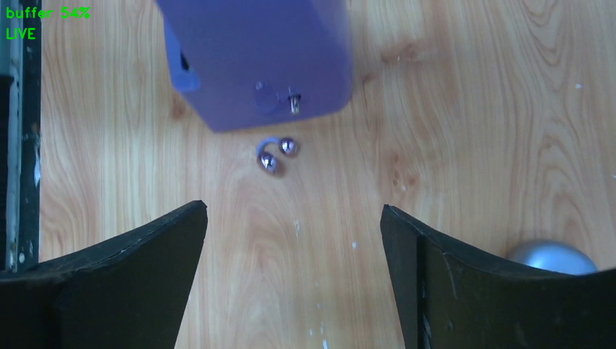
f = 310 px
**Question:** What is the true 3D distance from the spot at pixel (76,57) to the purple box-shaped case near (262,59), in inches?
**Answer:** That's roughly 7.7 inches.

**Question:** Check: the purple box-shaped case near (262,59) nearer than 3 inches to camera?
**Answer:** no

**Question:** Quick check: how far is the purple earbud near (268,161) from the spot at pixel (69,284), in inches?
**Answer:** Approximately 5.9 inches.

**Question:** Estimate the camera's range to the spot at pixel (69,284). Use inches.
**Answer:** It's 2.5 inches away.

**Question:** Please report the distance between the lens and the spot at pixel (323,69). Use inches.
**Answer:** The camera is 6.5 inches from the spot at pixel (323,69).

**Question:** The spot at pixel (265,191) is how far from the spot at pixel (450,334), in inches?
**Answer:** 6.3 inches

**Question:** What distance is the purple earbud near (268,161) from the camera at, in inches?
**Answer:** The purple earbud near (268,161) sits about 8.2 inches away.

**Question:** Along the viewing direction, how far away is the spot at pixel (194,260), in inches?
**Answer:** Somewhere near 5.2 inches.

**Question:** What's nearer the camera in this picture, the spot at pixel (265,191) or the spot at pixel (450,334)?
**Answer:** I'd say the spot at pixel (450,334).

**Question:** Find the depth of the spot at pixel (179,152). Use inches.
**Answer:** Roughly 9.1 inches.

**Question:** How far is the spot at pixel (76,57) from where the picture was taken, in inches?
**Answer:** About 9.8 inches from the camera.

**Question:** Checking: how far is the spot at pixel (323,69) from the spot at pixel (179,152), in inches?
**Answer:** About 5.0 inches, straight-line.

